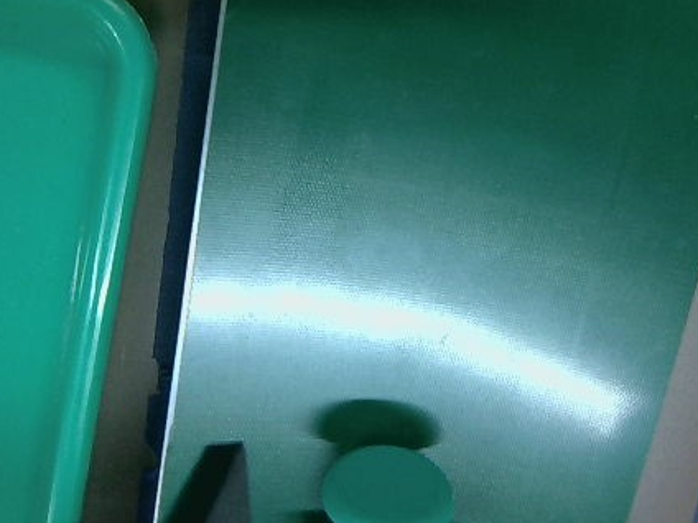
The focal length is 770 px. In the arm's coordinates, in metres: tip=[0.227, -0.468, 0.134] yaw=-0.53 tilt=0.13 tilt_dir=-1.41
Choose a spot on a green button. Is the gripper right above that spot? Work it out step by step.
Green button: pixel (387, 494)
Where the gripper would land: (441, 332)
Error right in the image ≈ -0.018 m
Error up in the image ≈ -0.046 m
Image right, in the arm's axes = (cos(yaw), sin(yaw)) = (cos(-0.53), sin(-0.53)) = (0.863, -0.506)
Image up, in the arm's axes = (-sin(yaw), cos(yaw)) = (0.506, 0.863)
Move = error right * image right + error up * image up = -0.018 * (0.863, -0.506) + (-0.046) * (0.506, 0.863) = (-0.039, -0.031) m
New position = tip + move = (0.227, -0.468) + (-0.039, -0.031) = (0.188, -0.499) m
Length of the move = sqrt((-0.039)^2 + (-0.031)^2) = 0.050 m
Lined up (within 0.02 m)? 0.050 >= 0.02, so no
